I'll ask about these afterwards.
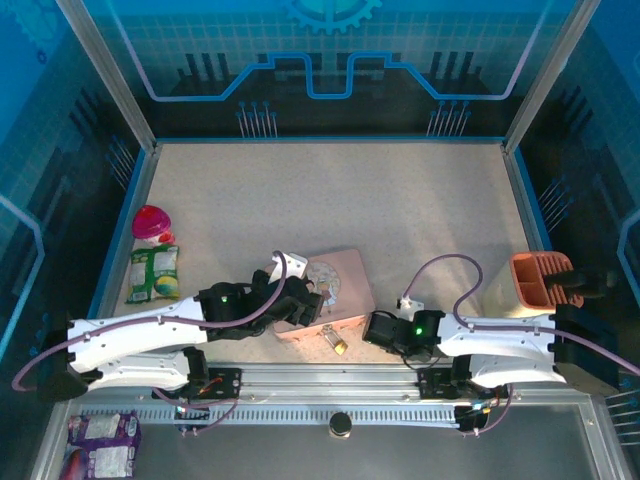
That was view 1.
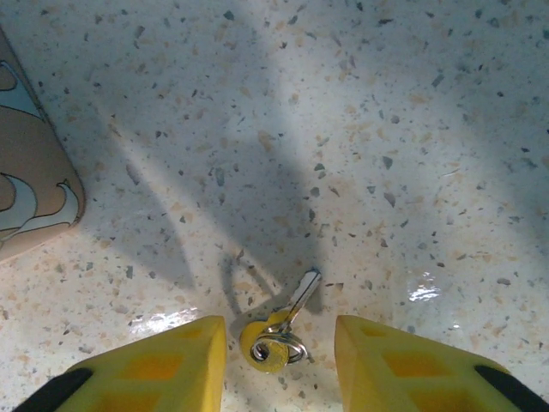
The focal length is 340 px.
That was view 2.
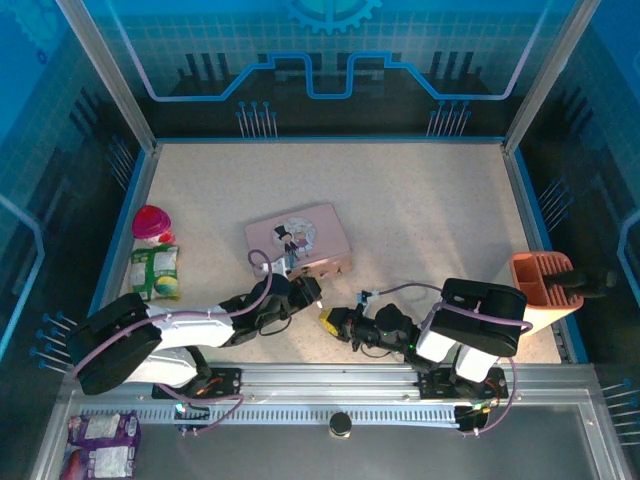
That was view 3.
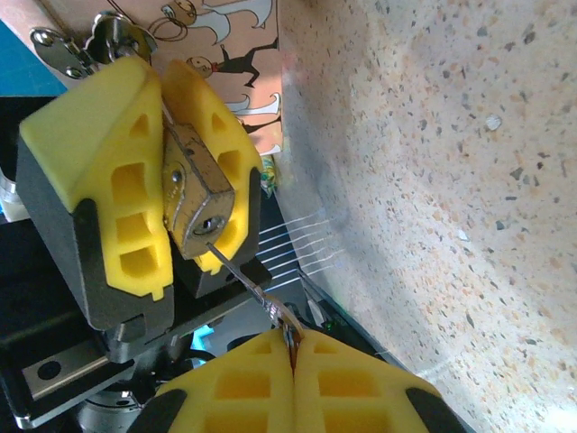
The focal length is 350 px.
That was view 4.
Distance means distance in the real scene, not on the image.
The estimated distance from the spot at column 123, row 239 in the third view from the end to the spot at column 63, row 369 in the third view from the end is 2.0 in.
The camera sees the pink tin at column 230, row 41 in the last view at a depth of 5.3 in.
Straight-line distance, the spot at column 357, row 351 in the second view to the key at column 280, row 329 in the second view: 1.2 in.
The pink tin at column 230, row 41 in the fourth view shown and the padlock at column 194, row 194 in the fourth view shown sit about 3.1 in from each other.
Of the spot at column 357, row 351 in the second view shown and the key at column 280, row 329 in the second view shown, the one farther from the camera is the key at column 280, row 329 in the second view shown.
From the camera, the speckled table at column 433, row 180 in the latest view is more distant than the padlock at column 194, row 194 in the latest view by 1.3 in.
